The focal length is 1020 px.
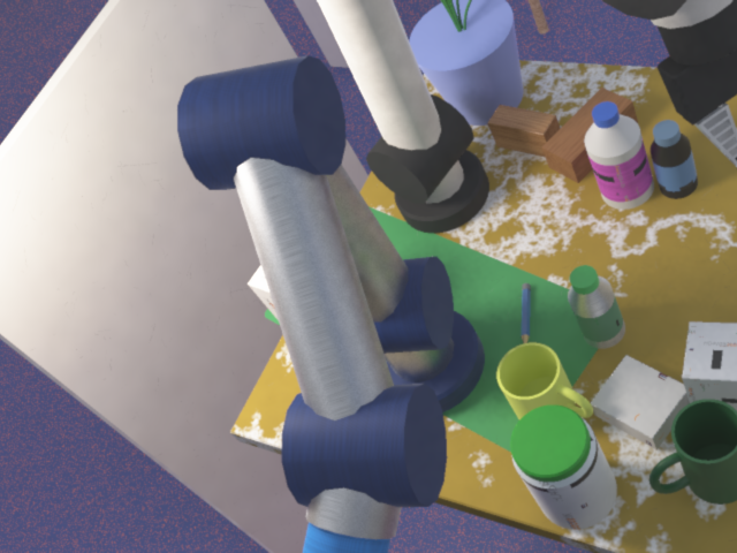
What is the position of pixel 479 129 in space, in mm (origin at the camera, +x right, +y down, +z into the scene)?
(158, -208, 1442)

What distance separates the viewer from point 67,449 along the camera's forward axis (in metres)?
2.569

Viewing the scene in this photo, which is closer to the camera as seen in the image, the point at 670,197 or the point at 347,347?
the point at 347,347

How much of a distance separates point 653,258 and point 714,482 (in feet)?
1.059

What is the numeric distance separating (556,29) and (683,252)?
5.581ft

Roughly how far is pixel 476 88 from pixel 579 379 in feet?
1.439

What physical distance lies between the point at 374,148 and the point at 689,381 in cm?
49.3

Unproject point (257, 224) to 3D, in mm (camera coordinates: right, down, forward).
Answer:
(-95, -45, 873)

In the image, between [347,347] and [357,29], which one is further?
[357,29]

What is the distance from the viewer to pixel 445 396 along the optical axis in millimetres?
1172

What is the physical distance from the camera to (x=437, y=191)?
1328 mm

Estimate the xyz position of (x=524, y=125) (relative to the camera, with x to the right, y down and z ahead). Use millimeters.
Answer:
(206, -200, 1343)

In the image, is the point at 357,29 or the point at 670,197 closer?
the point at 357,29

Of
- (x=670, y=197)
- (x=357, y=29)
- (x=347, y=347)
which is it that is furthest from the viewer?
(x=670, y=197)

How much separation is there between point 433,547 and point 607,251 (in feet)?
3.266

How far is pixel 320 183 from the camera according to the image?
34.56 inches

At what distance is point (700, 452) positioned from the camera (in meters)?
1.046

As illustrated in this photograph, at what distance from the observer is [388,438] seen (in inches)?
32.50

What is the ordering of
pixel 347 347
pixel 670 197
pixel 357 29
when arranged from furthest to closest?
pixel 670 197 > pixel 357 29 > pixel 347 347

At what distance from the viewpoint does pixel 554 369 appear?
114.1 cm

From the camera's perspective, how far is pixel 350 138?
2.829m

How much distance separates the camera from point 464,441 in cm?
116.5

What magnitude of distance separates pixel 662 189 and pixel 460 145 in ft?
0.846
